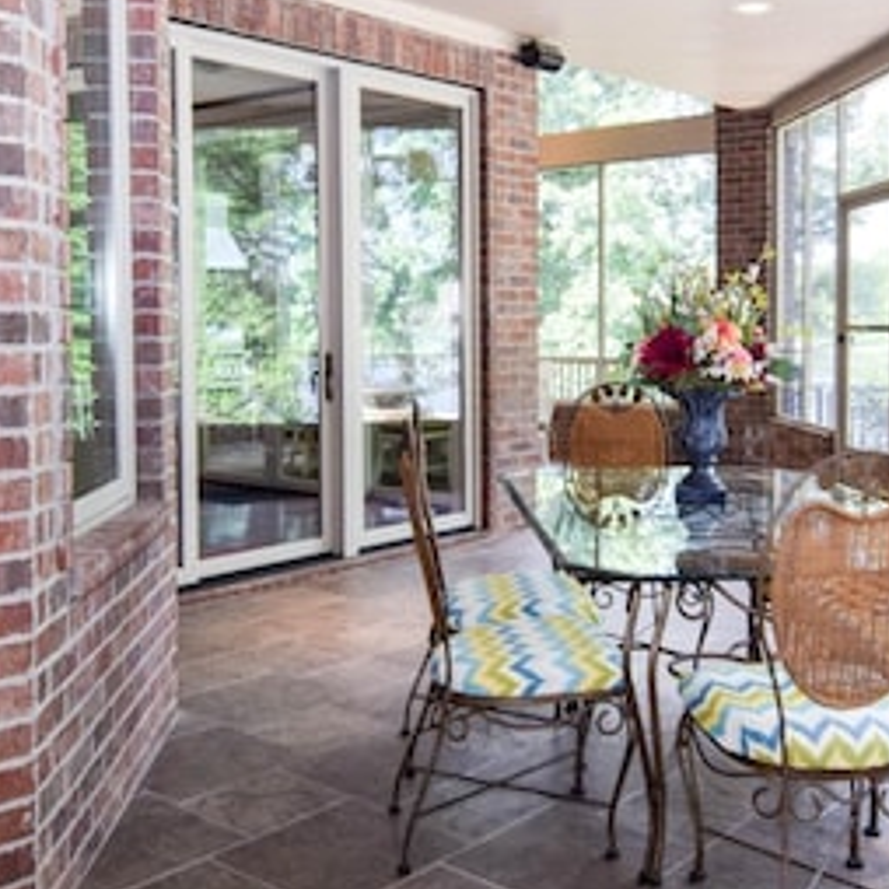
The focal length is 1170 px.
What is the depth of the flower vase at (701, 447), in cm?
354.9
